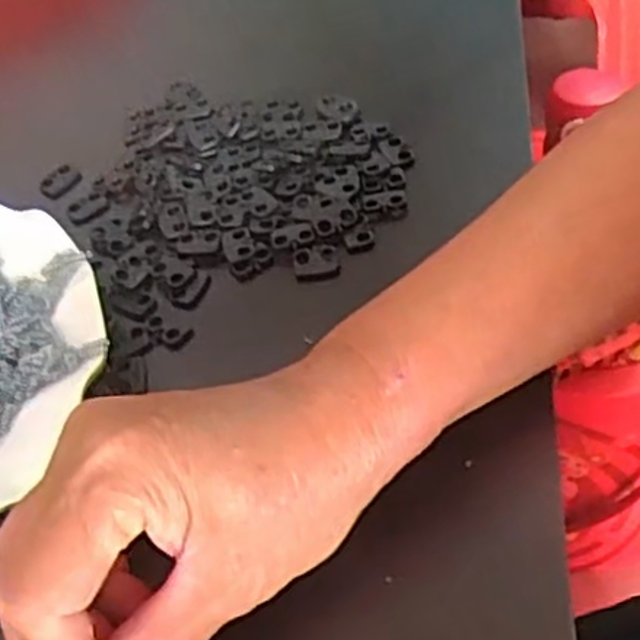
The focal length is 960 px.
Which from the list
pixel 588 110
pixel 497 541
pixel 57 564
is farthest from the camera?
pixel 588 110

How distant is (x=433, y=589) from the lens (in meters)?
0.29

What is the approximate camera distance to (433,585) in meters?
0.29

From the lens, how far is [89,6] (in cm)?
62.4

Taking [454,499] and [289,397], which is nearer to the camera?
[289,397]

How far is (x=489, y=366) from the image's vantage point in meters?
0.29

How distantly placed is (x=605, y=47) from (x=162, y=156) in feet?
3.06

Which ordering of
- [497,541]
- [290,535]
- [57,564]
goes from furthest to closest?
[497,541] > [290,535] > [57,564]

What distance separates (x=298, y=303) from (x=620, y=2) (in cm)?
97.6

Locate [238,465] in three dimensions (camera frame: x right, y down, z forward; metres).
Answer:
(-0.022, 0.039, 0.256)

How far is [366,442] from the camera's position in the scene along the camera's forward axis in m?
0.27

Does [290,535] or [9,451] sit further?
[9,451]

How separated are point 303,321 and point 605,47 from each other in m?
0.98

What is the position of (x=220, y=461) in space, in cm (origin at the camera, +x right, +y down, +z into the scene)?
(-2.7, 3.8, 25.6)

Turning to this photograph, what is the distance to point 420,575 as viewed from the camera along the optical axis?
292 millimetres

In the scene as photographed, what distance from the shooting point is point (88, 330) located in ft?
1.15

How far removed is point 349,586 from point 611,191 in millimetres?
150

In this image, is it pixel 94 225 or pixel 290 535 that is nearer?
pixel 290 535

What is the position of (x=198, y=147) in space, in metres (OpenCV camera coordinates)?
(-0.054, -0.077, 0.430)

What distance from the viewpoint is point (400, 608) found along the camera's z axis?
28.6 centimetres

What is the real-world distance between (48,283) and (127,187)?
76 mm

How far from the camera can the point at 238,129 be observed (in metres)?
0.43

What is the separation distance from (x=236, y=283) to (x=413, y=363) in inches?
4.80
